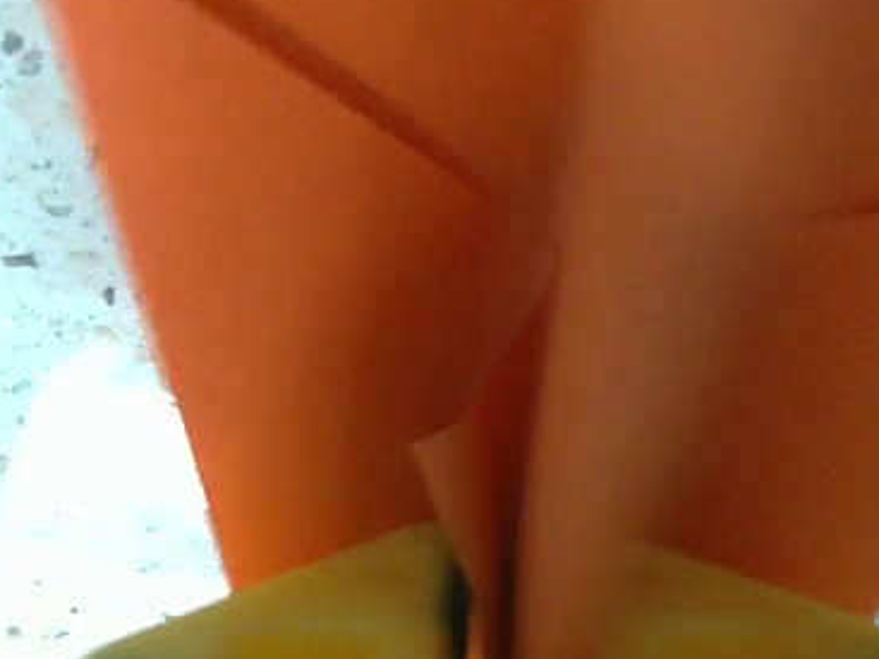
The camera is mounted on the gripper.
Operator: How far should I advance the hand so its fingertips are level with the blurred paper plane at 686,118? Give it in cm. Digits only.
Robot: 1.0
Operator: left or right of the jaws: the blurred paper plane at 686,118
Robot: right
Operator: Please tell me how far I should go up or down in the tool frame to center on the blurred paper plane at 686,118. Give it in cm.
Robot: up 4.4
